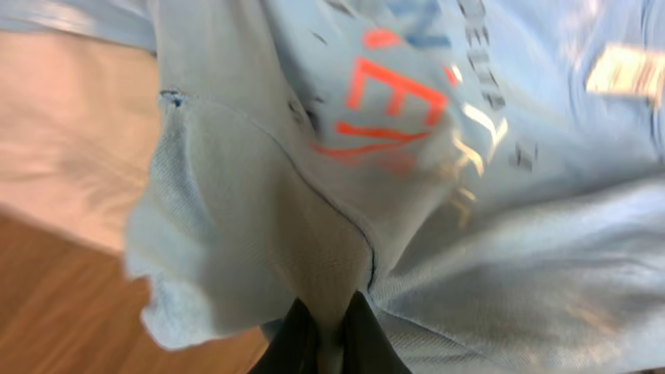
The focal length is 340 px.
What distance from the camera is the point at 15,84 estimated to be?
0.234m

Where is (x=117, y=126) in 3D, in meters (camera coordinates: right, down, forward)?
(-0.149, -0.042, 0.236)

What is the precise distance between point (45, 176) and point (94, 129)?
4.9 cm

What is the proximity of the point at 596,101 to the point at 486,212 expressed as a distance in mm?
119

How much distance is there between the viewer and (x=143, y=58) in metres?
0.231

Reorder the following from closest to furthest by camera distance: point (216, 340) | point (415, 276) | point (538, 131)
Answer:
point (415, 276), point (538, 131), point (216, 340)

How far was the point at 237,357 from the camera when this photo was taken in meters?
0.280

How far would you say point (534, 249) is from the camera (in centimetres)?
24.6

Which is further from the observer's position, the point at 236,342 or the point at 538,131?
the point at 236,342

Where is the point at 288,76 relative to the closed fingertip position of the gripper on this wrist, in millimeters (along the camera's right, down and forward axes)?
(-28, -109, 133)

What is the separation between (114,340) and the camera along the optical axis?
0.890 ft

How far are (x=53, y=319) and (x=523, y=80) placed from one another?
0.403 metres

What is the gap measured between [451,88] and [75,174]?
10.82 inches

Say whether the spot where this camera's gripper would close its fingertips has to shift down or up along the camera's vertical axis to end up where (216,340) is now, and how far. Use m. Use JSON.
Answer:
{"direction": "down", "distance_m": 0.093}

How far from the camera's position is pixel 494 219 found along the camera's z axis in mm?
243

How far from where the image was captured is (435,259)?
23.3 centimetres

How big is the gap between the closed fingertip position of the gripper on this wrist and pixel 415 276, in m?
0.151

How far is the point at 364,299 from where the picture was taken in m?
0.085

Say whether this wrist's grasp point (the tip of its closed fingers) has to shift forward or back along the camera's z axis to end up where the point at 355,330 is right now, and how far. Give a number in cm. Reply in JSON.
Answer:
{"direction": "back", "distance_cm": 2.5}

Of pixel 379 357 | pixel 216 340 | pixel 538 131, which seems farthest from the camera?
pixel 216 340

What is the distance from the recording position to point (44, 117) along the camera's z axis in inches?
9.30

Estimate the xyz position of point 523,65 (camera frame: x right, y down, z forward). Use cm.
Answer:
(13.7, -8.5, 23.7)

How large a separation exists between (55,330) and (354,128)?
0.938ft

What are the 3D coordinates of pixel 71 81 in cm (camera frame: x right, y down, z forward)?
(-18.1, -7.3, 23.3)

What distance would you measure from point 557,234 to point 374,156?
14.7 cm

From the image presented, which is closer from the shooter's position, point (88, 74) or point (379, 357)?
point (379, 357)
